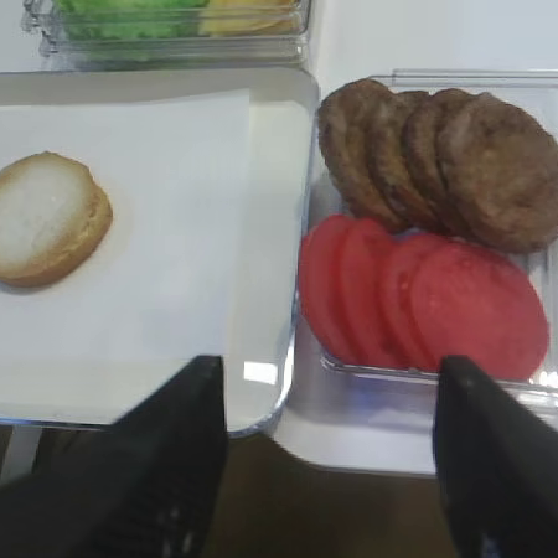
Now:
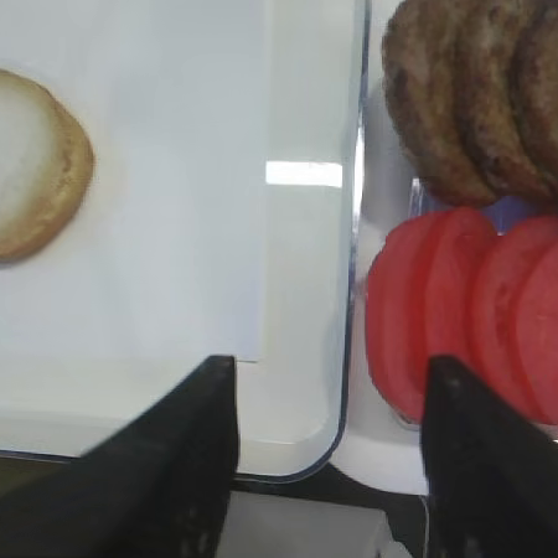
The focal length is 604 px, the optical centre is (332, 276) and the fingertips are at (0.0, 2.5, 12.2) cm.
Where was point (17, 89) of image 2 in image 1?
[63, 165]
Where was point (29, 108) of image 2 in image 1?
[69, 177]
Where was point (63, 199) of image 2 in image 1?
[86, 236]
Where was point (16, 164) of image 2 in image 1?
[54, 213]
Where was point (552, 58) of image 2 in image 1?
[426, 125]
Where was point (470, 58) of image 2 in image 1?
[374, 124]
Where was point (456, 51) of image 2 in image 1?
[366, 123]
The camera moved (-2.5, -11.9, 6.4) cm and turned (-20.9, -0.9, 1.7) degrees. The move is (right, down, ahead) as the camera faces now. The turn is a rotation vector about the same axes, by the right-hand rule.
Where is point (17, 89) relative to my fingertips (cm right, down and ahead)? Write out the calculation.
Same point in image 1: (63, 165)
Lens distortion: small
Corrected for the turn = (63, 165) rotated by (20.9, 0.9, -1.7) degrees = (29, -80)
Parallax in y = -80 - 89 = -169 px
Pixels from centre = -80 - 276 = -356 px
Depth = (focal length * move down - pixels from centre * move ahead) / parallax = (604 * (-11.9) - (-356) * 6.4) / (-169) = (-7187.6 - (-2278.4)) / (-169) = -4909.2 / (-169) = 29.0 cm
Right of the camera ~ -14.9 cm
Down from the camera ~ -8.9 cm
Offset = (right, down, depth) - fingertips = (-14.9, -8.9, 29.0) - (0.0, 2.5, 12.2) = (-14.9, -11.4, 16.8) cm
If I closed now, would that point be between the fingertips? no
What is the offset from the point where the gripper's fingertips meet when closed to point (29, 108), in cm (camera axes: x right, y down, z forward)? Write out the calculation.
Same point in image 1: (69, 177)
Lens distortion: small
Corrected for the turn = (69, 177) rotated by (20.9, 0.9, -1.7) degrees = (38, -64)
Parallax in y = -64 - 108 = -172 px
Pixels from centre = -64 - 276 = -340 px
Depth = (focal length * move down - pixels from centre * move ahead) / parallax = (604 * (-11.9) - (-340) * 6.4) / (-172) = (-7187.6 - (-2176)) / (-172) = -5011.6 / (-172) = 29.1 cm
Right of the camera ~ -14.4 cm
Down from the camera ~ -8.0 cm
Offset = (right, down, depth) - fingertips = (-14.4, -8.0, 29.1) - (0.0, 2.5, 12.2) = (-14.4, -10.5, 16.9) cm
If I closed now, would that point be between the fingertips? no
